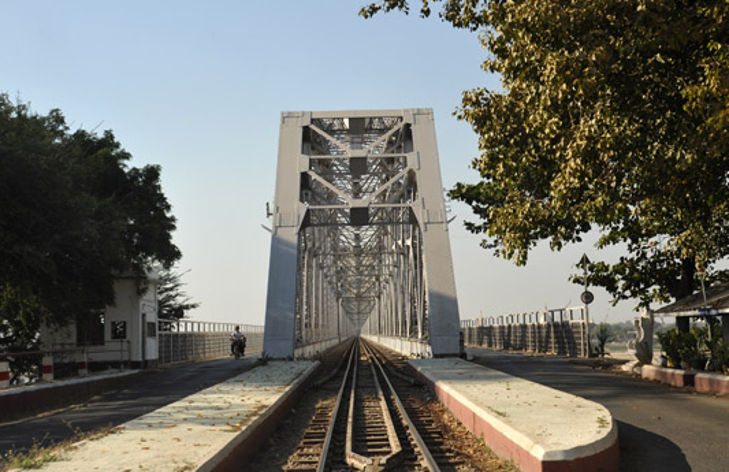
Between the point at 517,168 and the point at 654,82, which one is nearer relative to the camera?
the point at 654,82

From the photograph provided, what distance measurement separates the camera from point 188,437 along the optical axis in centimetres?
969

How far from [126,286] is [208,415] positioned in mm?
17141

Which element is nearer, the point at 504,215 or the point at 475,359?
the point at 504,215

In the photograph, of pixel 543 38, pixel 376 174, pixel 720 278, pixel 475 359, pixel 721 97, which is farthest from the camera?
pixel 376 174

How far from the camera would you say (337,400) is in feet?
57.4

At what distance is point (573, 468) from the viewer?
24.9 ft

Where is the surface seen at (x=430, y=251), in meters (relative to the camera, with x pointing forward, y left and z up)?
(28.81, -2.47, -0.57)

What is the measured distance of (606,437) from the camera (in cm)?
838

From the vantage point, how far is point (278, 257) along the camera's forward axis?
28.7 meters

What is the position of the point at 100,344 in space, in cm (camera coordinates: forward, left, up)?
(2720, 937, -384)

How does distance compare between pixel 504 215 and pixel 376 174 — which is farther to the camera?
pixel 376 174

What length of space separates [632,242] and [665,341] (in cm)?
539

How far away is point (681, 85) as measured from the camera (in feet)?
36.5

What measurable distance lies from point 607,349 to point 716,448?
27.8 metres

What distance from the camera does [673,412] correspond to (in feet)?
41.8

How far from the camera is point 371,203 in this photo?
108ft

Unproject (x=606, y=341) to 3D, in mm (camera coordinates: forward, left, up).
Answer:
(32031, -10106, -4396)

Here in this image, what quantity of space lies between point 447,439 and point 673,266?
1629cm

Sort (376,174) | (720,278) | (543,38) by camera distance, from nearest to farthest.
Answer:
(543,38) → (720,278) → (376,174)

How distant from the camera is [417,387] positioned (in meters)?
20.9

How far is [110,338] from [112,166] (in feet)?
21.8

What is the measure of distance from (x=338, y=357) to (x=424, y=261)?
18.7 meters
